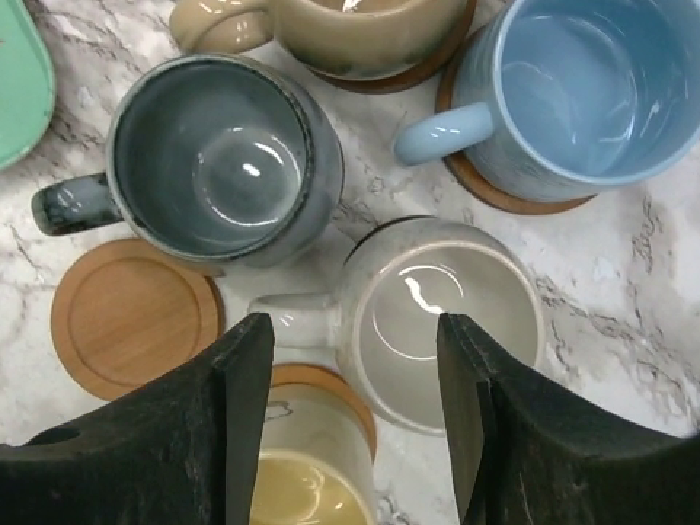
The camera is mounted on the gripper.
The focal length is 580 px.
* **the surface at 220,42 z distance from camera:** 10.2 inches
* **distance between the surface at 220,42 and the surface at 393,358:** 6.8 inches
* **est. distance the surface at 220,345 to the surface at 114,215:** 5.6 inches
